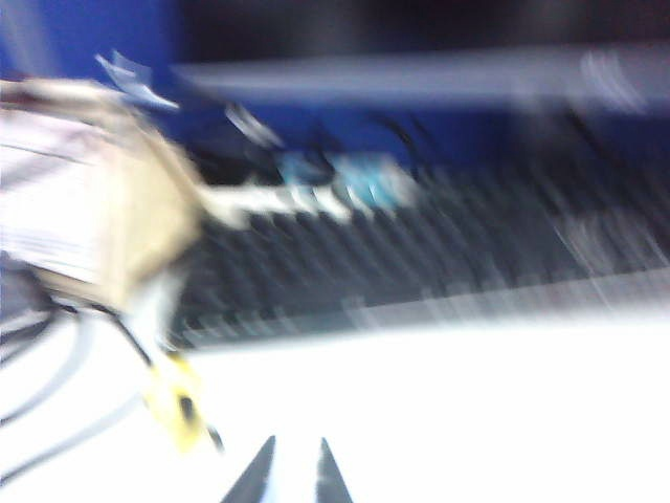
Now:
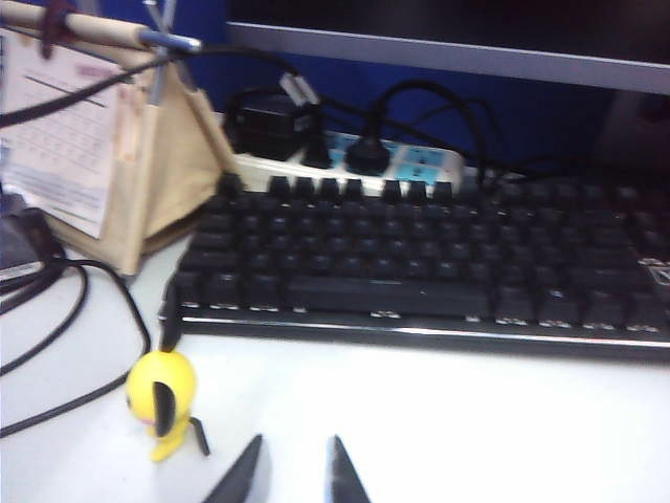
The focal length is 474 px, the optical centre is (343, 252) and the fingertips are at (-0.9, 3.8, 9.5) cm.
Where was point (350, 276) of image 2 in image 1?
[328, 288]
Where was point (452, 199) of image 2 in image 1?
[398, 203]
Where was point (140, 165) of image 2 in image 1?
[117, 209]
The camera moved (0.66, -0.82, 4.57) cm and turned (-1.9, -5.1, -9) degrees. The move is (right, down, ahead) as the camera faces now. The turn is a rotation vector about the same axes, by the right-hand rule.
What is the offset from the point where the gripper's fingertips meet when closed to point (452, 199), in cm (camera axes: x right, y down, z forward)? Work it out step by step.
In image 1: (398, 203)
Lens distortion: small
With the camera's turn undone = (398, 203) rotated by (1.9, 5.1, 9) degrees = (450, 199)
Parallax in x = 450 − 452 = -2 px, too small to triangulate
Depth ≈ 33.8 cm
Right of the camera = (x − centre x) × depth / focal length = (452 − 343) × 33.8 / 474 = 7.8 cm
Down from the camera = (y − centre y) × depth / focal length = (199 − 252) × 33.8 / 474 = -3.8 cm
From the fingertips = (right, down, depth) − fingertips = (7.8, -3.8, 33.8) − (-0.9, 3.8, 9.5) = (8.7, -7.6, 24.3) cm
Between the fingers? no
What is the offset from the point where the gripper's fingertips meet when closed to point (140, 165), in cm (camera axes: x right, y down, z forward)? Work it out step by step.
In image 1: (117, 209)
Lens distortion: small
With the camera's turn undone = (117, 209) rotated by (1.9, 5.1, 9) degrees = (176, 164)
Parallax in x = 176 − 140 = 36 px
Pixels from centre = 176 − 343 = -167 px
Depth = (focal length × move right − pixels from centre × move ahead) / parallax = (474 × 0.66 − (-167) × 4.57) / 36 = (312.84 − (-763.19)) / 36 = 1076.03 / 36 = 29.9 cm
Right of the camera = (x − centre x) × depth / focal length = (140 − 343) × 29.9 / 474 = -12.8 cm
Down from the camera = (y − centre y) × depth / focal length = (165 − 252) × 29.9 / 474 = -5.5 cm
From the fingertips = (right, down, depth) − fingertips = (-12.8, -5.5, 29.9) − (-0.9, 3.8, 9.5) = (-11.9, -9.3, 20.4) cm
Between the fingers? no
